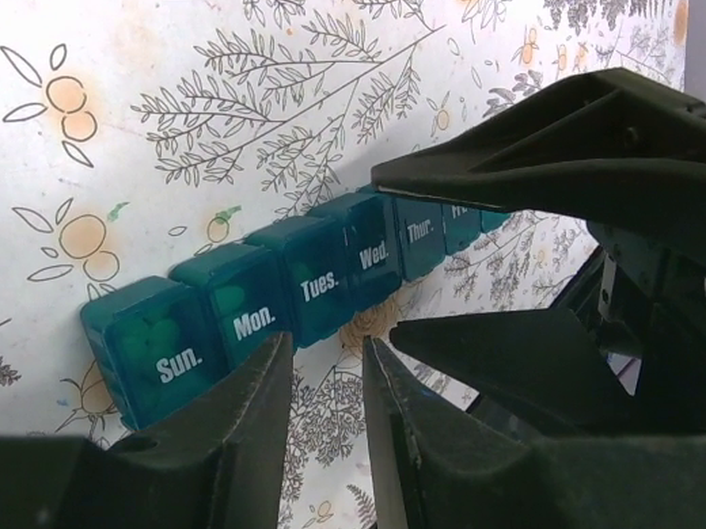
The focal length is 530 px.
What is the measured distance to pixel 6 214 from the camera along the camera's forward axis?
0.13m

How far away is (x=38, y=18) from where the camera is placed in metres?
0.13

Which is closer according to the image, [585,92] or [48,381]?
[48,381]

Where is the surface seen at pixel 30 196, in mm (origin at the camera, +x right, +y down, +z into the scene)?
(-81, -17, 130)

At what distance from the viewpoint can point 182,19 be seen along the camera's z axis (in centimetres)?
15.3

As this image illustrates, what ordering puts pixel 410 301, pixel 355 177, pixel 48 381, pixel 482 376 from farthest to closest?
pixel 410 301 > pixel 355 177 > pixel 482 376 > pixel 48 381

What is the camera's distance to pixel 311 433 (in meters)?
0.22

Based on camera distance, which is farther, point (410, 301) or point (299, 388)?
point (410, 301)

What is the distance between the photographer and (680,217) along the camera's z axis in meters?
0.12

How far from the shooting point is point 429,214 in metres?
0.22

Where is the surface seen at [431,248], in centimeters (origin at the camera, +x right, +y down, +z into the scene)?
(3.2, -0.6, 22.0)

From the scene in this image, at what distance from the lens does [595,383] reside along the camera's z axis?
0.19m

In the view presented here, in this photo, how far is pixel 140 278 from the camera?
0.15 m

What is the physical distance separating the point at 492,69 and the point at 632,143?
5.45 inches

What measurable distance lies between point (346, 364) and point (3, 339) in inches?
5.30

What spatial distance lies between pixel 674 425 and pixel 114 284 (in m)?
0.17

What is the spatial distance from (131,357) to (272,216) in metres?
0.07

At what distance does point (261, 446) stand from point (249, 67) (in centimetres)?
12.7

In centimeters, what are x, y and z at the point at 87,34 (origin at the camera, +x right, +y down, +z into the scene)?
(-6.8, -5.9, 13.5)

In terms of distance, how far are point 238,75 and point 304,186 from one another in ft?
0.15

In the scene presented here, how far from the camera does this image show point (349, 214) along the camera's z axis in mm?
183

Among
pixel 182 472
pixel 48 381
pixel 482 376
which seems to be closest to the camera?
pixel 182 472

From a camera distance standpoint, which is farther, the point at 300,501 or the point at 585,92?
the point at 300,501
